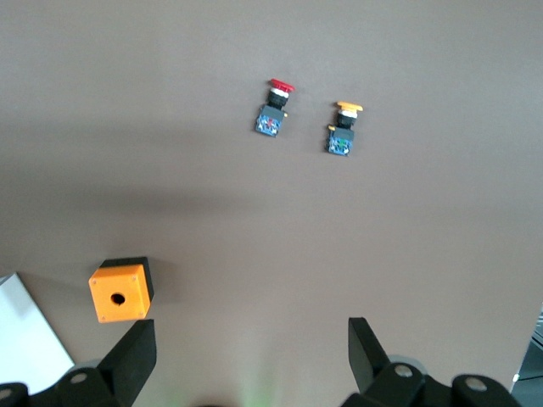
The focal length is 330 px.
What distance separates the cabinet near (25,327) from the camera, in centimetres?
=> 51.0 cm
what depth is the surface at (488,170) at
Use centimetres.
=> 56.4 cm
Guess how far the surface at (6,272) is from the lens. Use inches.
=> 20.9 in
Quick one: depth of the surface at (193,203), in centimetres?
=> 52.9 cm
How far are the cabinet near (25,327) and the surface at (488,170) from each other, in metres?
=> 0.804 m
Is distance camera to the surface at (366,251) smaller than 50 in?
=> yes
